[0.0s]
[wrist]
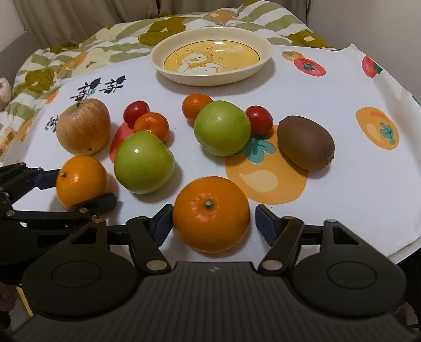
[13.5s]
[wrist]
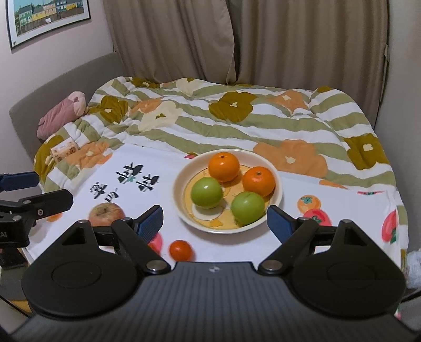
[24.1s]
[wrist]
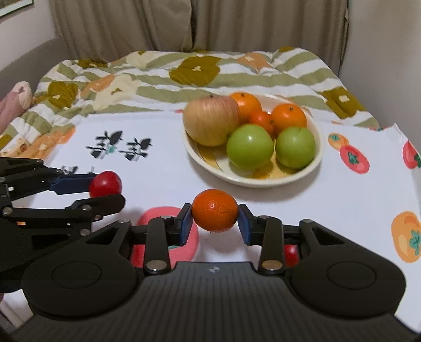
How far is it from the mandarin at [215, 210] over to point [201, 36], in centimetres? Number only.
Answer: 121.3
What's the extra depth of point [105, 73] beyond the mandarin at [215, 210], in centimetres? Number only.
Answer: 89.3
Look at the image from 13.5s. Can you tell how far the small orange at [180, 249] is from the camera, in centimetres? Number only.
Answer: 25.4
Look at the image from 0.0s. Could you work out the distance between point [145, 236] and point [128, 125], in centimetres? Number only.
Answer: 18.4
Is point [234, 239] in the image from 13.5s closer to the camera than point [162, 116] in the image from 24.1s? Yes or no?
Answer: Yes
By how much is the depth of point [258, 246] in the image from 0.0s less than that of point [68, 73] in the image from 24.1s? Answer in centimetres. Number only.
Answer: 74.8
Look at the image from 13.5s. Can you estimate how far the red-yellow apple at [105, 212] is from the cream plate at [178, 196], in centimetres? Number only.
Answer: 13.5
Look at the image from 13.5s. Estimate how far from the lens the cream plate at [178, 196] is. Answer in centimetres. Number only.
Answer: 34.7
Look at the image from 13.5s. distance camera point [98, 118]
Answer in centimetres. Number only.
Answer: 100.4
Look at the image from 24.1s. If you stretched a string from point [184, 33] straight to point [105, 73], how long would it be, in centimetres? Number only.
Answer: 54.9
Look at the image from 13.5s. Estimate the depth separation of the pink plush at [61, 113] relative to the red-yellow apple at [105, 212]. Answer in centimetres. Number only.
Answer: 62.1
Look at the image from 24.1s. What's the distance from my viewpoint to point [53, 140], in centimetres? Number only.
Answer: 62.2
